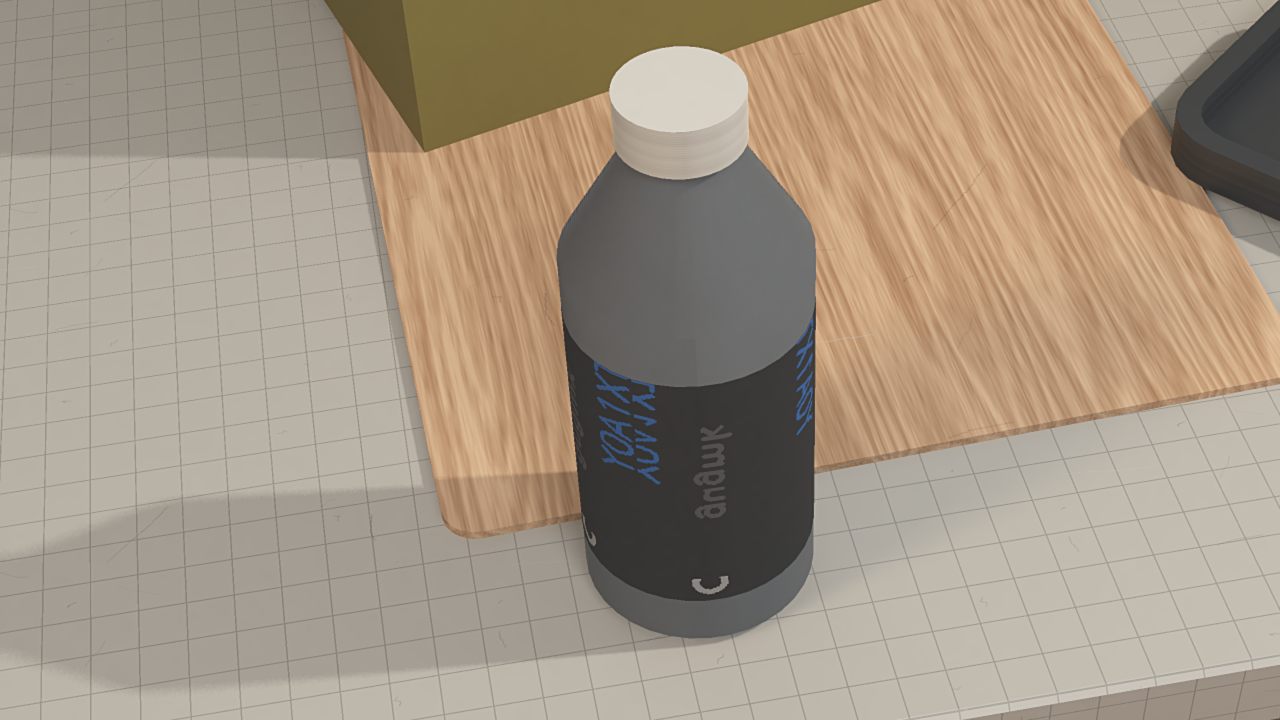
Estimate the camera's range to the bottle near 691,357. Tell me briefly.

The bottle near 691,357 sits about 0.507 metres away.

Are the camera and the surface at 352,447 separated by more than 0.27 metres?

yes

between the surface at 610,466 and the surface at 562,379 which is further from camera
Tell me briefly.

My answer is the surface at 562,379.

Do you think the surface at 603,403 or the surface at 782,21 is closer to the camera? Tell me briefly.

The surface at 603,403 is closest.

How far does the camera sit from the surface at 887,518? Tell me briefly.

The camera is 0.606 metres from the surface at 887,518.

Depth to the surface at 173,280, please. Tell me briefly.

It's 0.688 metres away.

